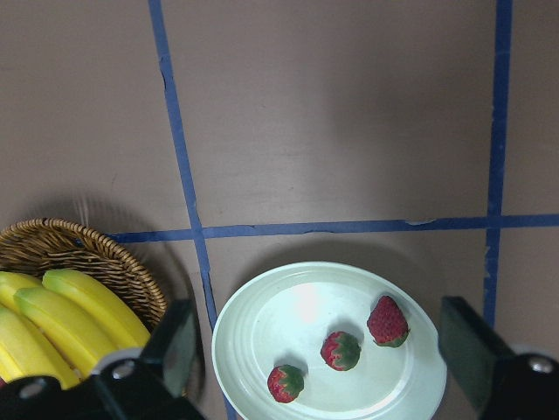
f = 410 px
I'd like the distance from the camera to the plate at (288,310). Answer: 14.0 in or so.
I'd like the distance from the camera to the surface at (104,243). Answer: 12.9 in or so.
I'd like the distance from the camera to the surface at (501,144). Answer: 11.3 in or so.
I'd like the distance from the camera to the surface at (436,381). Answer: 13.3 in or so.
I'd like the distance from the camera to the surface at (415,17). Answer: 10.7 in or so.
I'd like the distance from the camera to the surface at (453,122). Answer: 11.4 in or so.
